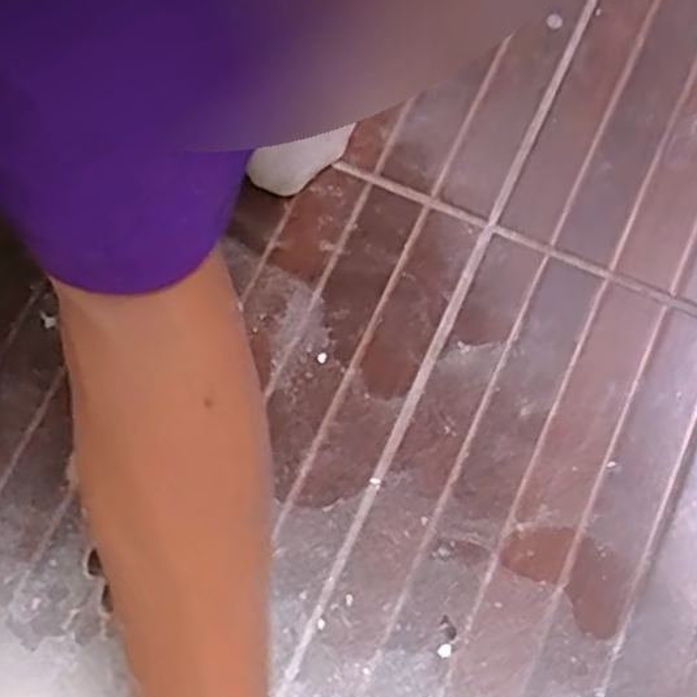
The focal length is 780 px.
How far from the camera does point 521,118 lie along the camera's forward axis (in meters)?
0.499

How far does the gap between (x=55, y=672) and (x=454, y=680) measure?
22.2 cm

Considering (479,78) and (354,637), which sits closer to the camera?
(354,637)

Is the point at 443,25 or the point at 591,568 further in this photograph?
the point at 443,25

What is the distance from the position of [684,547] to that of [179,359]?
0.318 m

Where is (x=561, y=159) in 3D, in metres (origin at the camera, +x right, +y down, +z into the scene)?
(0.140, -0.124, 0.493)

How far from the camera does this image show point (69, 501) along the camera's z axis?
0.482 m

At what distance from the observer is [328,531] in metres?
0.461

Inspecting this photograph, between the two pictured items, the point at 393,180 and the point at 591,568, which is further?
the point at 393,180

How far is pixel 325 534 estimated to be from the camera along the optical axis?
0.461 meters

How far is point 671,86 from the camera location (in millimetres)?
483

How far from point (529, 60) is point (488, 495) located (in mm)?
282

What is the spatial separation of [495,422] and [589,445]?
5.7 cm

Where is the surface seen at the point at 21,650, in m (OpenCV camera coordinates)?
(-0.179, 0.167, 0.469)

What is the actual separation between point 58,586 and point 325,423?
6.91 inches

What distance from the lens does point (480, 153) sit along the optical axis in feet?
1.626

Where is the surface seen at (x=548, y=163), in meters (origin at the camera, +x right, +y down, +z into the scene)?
(0.132, -0.121, 0.493)

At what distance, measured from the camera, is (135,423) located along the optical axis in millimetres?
282

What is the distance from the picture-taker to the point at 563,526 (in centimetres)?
44.5

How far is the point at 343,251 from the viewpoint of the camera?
0.493 m

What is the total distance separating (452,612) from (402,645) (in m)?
0.033
